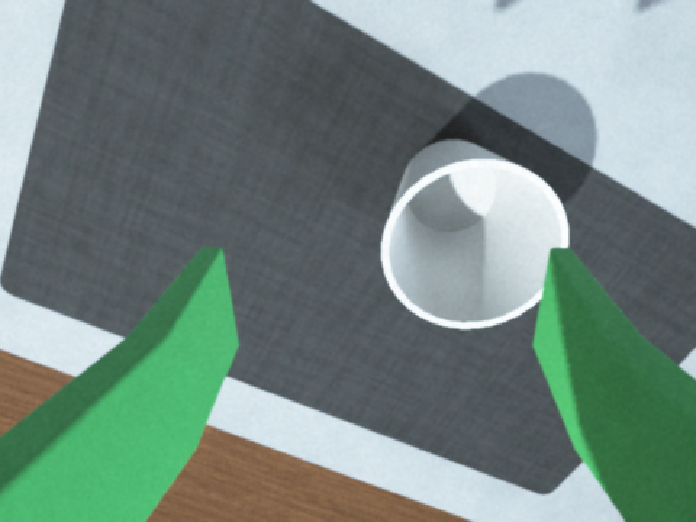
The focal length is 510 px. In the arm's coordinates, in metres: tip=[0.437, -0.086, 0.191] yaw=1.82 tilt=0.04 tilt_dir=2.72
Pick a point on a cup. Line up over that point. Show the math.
Cup: pixel (470, 237)
Going straight down, the gripper lands at: (378, 106)
Error right in the picture: about 0.054 m
Error up in the picture: about -0.073 m
Picture right, in the arm's axes = (cos(yaw), sin(yaw)) = (cos(1.82), sin(1.82)) = (-0.247, 0.969)
Picture up, in the arm's axes = (-sin(yaw), cos(yaw)) = (-0.969, -0.247)
Move = error right * picture right + error up * picture up = 0.054 * (-0.247, 0.969) + (-0.073) * (-0.969, -0.247) = (0.057, 0.070) m
New position = tip + move = (0.437, -0.086) + (0.057, 0.070) = (0.494, -0.016) m
Length of the move = sqrt(0.057^2 + 0.070^2) = 0.090 m
Lined up before the move (within 0.02 m)? 0.090 >= 0.02, so no
